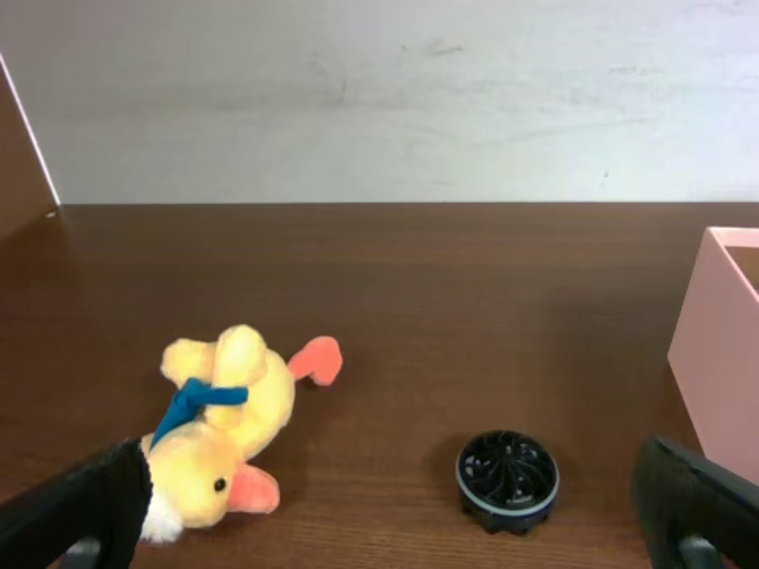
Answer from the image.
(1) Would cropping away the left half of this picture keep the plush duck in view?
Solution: No.
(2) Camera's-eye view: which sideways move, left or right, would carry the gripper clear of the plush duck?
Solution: Right.
